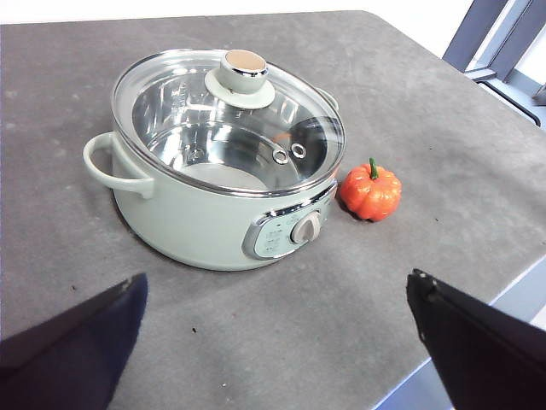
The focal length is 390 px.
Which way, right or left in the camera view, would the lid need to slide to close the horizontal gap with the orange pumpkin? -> right
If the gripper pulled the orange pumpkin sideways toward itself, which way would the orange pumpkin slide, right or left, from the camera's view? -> left
